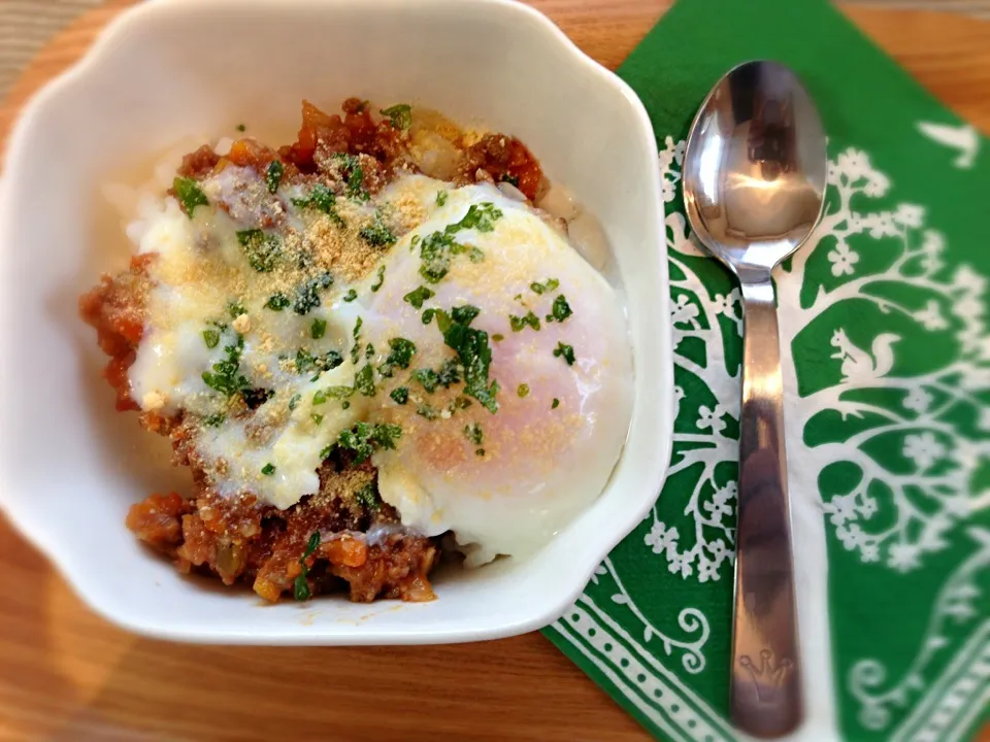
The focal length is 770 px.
**Question:** I want to know how far the diced onion at column 589, row 239 is from the camera.
A. 1.130m
B. 0.201m
C. 0.358m
D. 0.636m
**Answer:** B.

**Question:** I want to know how far the spot at column 136, row 378 is from the camera.
A. 0.180m
B. 0.082m
C. 0.038m
**Answer:** A.

**Question:** I want to know how far the spoon bowl at column 756, row 167 is from the camera.
A. 0.214m
B. 1.718m
C. 0.857m
D. 0.428m
**Answer:** A.

**Question:** I want to know how far the chopped parsley at column 470, row 355 is from the camera.
A. 0.174m
B. 0.109m
C. 0.068m
D. 0.043m
**Answer:** A.

**Question:** I want to know how far the ground meat sauce is from the camera.
A. 0.384m
B. 0.178m
C. 0.825m
**Answer:** B.

**Question:** I want to know how far the spot at column 851, row 152 is from the camera.
A. 0.221m
B. 0.487m
C. 0.328m
D. 0.722m
**Answer:** A.

**Question:** How far away from the viewer does the spot at column 482, row 27 sit?
A. 0.185m
B. 0.129m
**Answer:** A.

**Question:** Can you tell how far the spot at column 887, row 428 is from the camera?
A. 0.207m
B. 0.099m
**Answer:** A.

